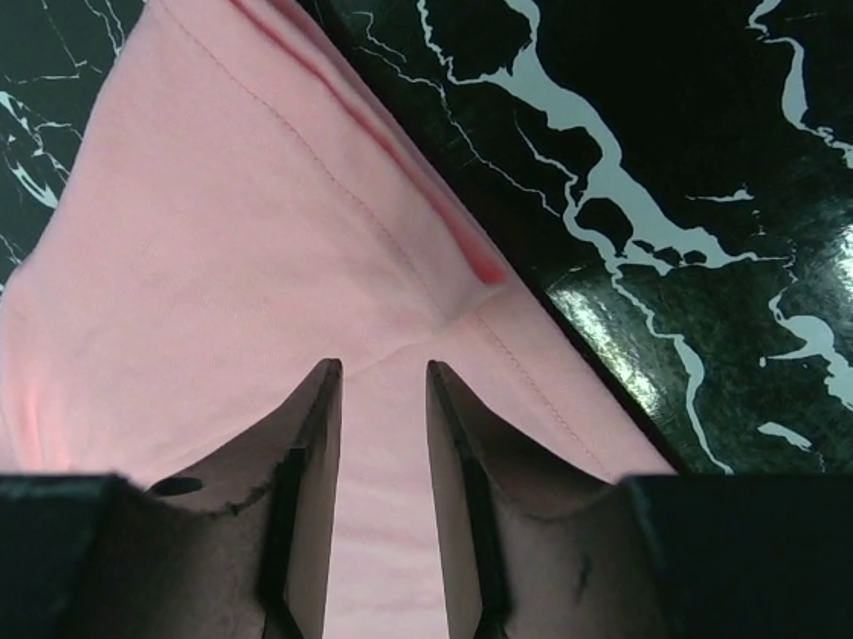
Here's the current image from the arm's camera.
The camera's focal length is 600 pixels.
How far forward of the tool tip is the pink cloth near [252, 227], along the tool axis? Answer in mm. 51 millimetres
Which way should the end effector shift to line up with the pink cloth, left or right? Left
